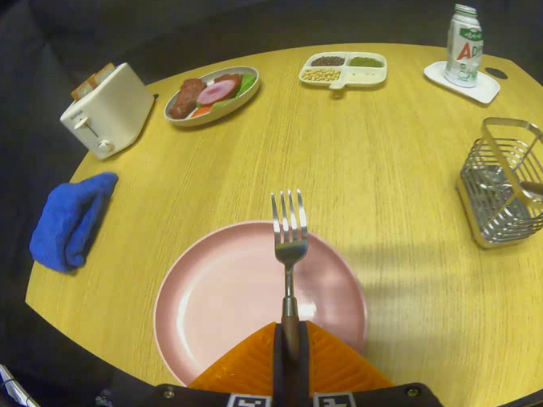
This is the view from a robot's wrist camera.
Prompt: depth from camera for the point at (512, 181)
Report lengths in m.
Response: 0.123 m

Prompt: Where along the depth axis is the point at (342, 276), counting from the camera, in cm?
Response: 20.6 cm

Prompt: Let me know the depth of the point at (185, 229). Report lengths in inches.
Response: 12.3 in

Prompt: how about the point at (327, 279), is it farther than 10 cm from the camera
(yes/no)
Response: yes

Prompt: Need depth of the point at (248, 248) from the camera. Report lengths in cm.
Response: 25.6 cm

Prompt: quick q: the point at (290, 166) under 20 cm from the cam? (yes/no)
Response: no

